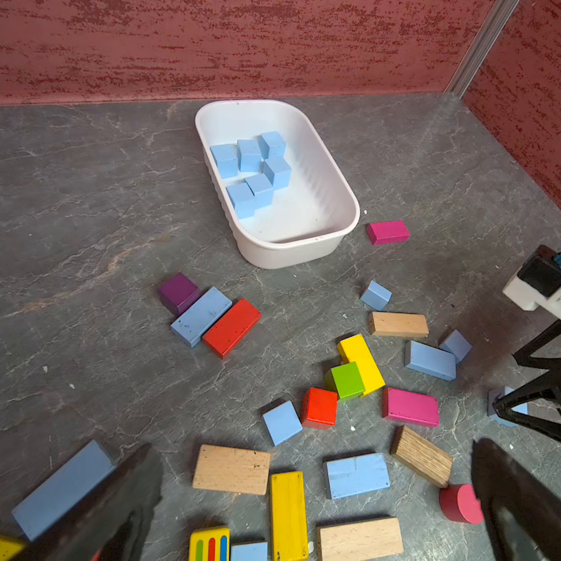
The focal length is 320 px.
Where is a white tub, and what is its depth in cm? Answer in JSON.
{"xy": [293, 230], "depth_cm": 44.4}
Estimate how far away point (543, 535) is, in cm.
6.6
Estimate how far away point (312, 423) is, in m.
0.305
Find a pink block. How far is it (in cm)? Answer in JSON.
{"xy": [406, 406], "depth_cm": 34.3}
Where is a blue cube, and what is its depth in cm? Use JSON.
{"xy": [225, 153], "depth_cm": 44.0}
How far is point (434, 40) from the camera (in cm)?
68.5
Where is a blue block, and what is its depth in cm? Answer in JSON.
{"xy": [84, 470], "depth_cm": 24.9}
